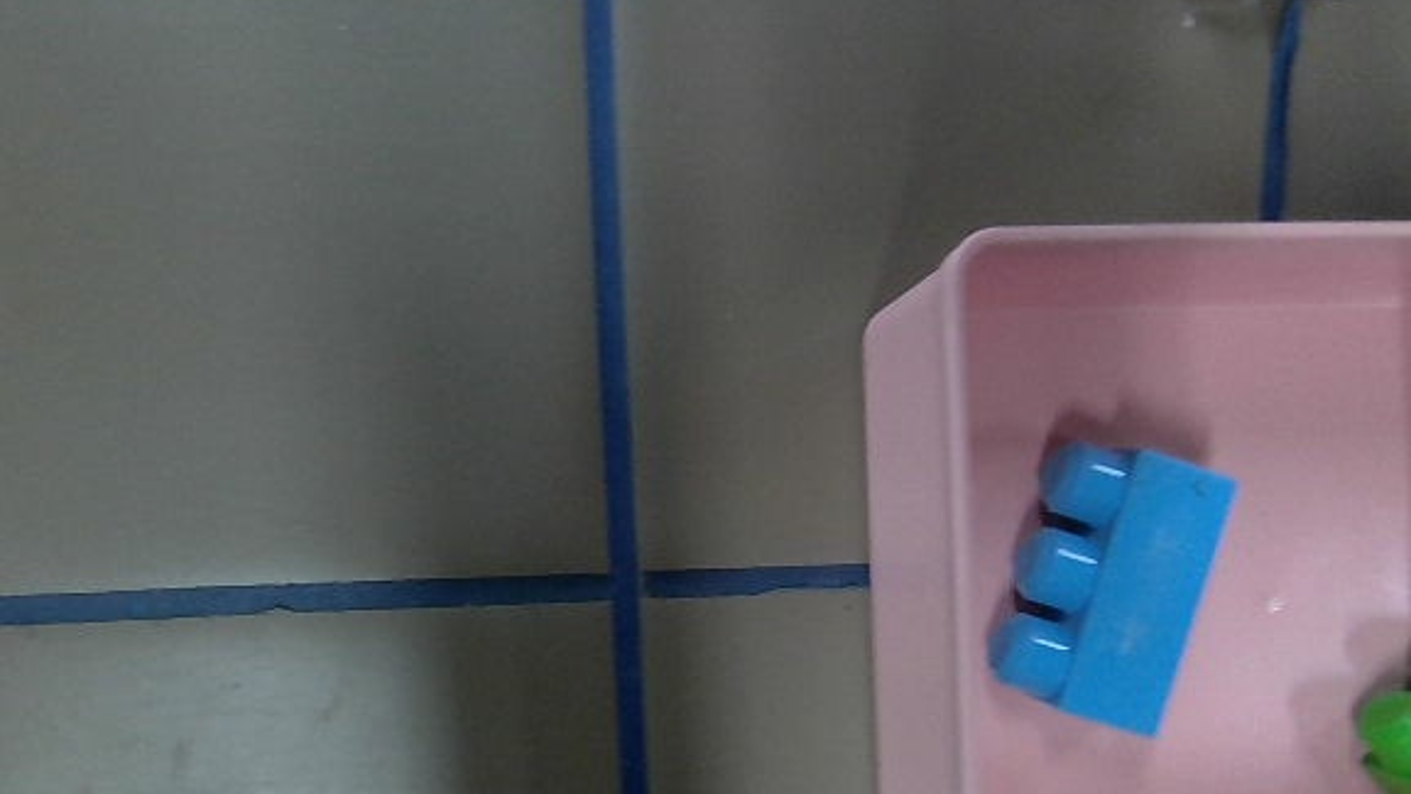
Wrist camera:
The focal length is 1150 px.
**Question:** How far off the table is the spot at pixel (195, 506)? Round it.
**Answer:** 0 cm

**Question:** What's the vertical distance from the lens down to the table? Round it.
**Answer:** 41 cm

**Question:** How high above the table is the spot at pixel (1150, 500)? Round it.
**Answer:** 3 cm

